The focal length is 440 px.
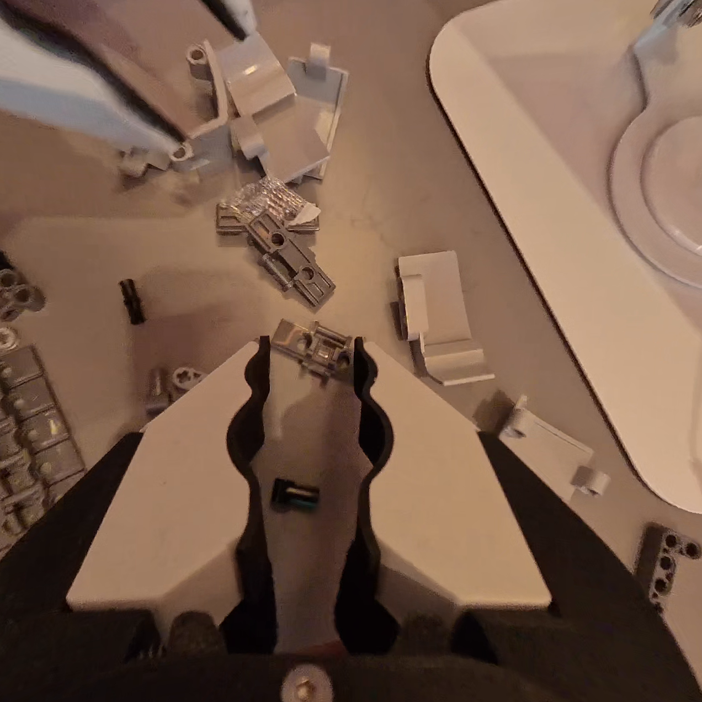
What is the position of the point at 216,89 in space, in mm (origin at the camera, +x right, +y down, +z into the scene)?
(-47, -89, 158)

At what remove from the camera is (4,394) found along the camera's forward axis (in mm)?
142

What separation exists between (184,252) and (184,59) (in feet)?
0.273

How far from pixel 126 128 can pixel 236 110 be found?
0.089m

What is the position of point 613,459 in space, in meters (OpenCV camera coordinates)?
(0.099, 0.043, 0.176)

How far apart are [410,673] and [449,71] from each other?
0.714ft

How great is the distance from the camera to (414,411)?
0.330 ft

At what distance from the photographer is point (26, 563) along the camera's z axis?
0.060 metres

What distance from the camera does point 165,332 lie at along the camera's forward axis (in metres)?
0.159

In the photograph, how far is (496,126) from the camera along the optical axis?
0.199 m

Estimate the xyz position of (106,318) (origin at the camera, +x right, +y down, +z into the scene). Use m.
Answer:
(-0.090, -0.011, 0.156)

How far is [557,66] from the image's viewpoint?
8.27 inches

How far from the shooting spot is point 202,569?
0.203ft

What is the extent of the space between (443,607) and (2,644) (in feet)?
0.194

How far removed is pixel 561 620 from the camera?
0.061 metres

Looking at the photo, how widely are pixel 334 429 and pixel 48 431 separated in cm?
10.0

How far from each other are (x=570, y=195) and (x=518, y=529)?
0.165 meters

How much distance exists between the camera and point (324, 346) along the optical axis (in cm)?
16.5
